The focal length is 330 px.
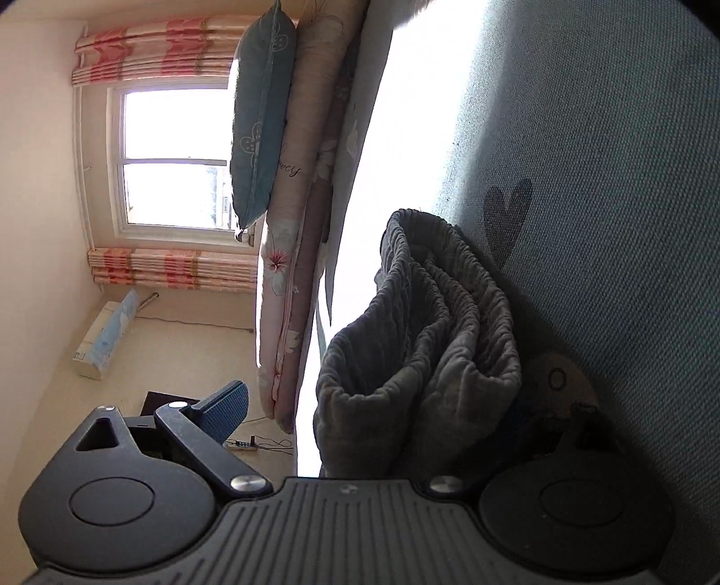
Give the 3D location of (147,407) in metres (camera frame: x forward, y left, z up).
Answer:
(1.980, 1.426, -0.685)

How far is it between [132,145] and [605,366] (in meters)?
3.188

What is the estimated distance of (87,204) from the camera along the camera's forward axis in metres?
2.255

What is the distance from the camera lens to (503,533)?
4.0cm

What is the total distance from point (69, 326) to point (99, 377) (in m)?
0.682

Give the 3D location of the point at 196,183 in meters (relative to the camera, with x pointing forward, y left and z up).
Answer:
(2.503, 1.313, 1.077)

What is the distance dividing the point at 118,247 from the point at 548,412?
3.458 m

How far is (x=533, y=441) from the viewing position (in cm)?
6.9

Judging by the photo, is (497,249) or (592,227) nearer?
(592,227)

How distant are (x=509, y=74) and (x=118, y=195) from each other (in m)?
3.293

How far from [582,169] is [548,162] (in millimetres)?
19

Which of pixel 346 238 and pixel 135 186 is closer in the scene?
pixel 346 238

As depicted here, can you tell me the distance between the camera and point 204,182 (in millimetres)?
2514

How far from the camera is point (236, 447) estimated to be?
2.047 meters

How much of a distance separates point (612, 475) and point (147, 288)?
3506 millimetres

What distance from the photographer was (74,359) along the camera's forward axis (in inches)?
78.70

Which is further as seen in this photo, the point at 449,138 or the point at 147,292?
the point at 147,292

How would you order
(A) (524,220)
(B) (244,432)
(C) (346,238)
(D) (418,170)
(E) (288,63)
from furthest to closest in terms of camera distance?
1. (B) (244,432)
2. (E) (288,63)
3. (C) (346,238)
4. (D) (418,170)
5. (A) (524,220)

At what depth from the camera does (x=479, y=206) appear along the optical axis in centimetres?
14.9

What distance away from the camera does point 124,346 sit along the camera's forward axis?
8.083 ft

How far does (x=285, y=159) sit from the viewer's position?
2.764 feet

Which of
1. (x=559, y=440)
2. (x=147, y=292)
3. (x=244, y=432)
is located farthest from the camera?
(x=147, y=292)

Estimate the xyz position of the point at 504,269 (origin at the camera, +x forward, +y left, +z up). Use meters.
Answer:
(0.127, -0.063, 0.016)
